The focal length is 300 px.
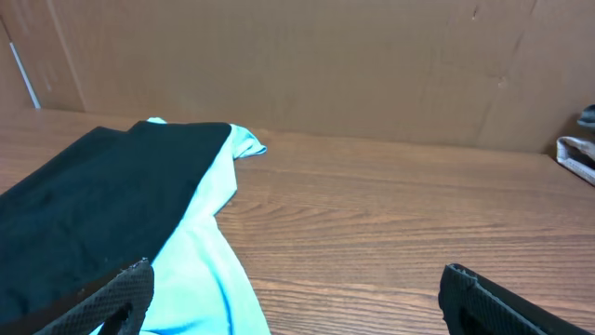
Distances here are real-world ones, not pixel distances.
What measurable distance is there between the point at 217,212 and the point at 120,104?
0.383m

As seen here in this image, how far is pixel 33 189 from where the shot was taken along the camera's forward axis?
0.364 meters

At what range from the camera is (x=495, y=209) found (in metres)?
0.444

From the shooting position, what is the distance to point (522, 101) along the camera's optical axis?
589 mm

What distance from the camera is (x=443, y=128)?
618mm

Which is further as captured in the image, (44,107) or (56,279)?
(44,107)

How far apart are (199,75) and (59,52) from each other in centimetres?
25.7

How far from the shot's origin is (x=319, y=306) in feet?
0.911

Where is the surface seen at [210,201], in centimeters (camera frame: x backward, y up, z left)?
(-38.1, -4.2, 11.1)

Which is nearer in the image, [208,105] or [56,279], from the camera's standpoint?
[56,279]

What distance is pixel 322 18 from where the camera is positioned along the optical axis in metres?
0.507

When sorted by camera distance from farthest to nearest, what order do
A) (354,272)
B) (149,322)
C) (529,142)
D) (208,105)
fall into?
(529,142) > (208,105) > (354,272) > (149,322)

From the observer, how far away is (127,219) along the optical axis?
1.049 feet

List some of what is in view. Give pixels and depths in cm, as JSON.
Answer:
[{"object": "cardboard wall", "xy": [297, 64], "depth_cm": 55.0}, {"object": "blue cloth", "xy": [209, 261], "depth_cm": 30.2}]

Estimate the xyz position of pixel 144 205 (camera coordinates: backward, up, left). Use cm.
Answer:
(-34.3, -4.2, 17.6)

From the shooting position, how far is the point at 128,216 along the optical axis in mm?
324

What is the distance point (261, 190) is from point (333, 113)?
25.1 cm

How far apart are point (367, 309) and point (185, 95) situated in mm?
501
